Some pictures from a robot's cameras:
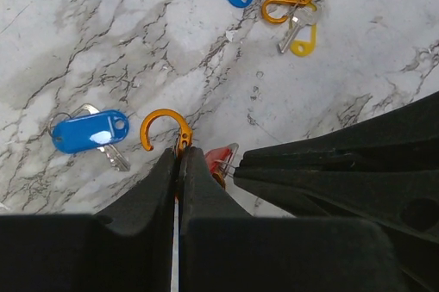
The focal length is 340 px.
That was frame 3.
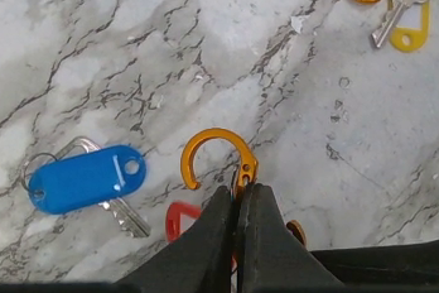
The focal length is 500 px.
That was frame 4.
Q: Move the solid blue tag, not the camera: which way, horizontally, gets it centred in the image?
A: right
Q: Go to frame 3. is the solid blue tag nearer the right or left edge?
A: left
